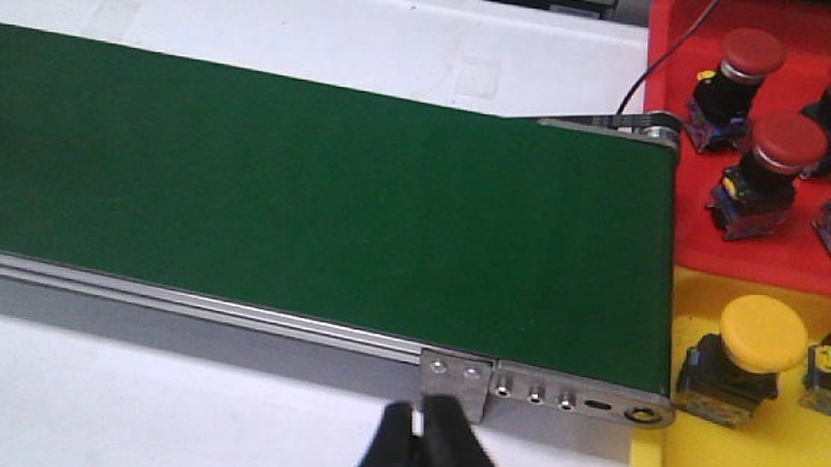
Looking at the picture, what's the actual width of the red button near (753, 52)? A rough figure will do.
36 millimeters

Can you estimate how wide the yellow button near (762, 331) actually is? A rough figure will do.
37 millimeters

The red button near (753, 52) is how far from the camera? A rough figure will do.
421 millimeters

Tell me the distance between the yellow button near (762, 331) and the red button near (753, 52). A rough figure will do.
191 millimeters

